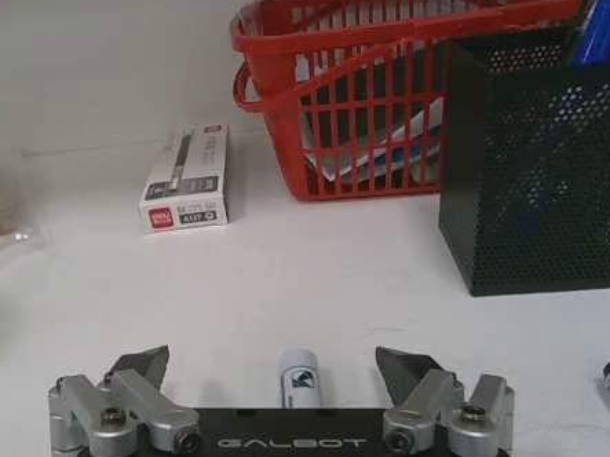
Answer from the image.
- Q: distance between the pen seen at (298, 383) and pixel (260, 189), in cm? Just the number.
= 21.3
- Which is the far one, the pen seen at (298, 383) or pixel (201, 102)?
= pixel (201, 102)
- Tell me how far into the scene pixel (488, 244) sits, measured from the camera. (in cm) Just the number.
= 26.1
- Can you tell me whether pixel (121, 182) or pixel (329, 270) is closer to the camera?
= pixel (329, 270)
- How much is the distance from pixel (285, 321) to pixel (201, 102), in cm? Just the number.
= 29.5
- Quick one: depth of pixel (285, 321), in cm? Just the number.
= 27.0
